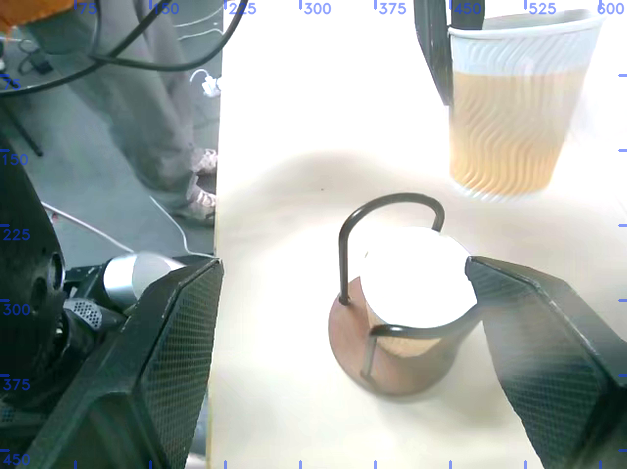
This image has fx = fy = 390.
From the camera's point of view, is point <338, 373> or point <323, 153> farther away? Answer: Point <323, 153>
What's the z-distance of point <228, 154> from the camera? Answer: 444mm
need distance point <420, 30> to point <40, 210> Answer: 269mm
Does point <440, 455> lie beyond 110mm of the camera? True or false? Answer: True
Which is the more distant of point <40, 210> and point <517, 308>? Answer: Point <40, 210>
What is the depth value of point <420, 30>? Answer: 202mm
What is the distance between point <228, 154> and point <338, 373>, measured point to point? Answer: 273mm
